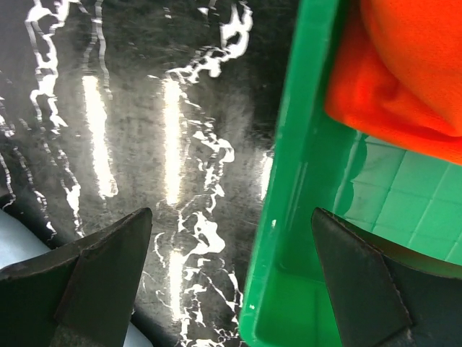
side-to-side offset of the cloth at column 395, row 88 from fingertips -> right: 7.9 centimetres
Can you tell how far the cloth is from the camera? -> 13.5 centimetres
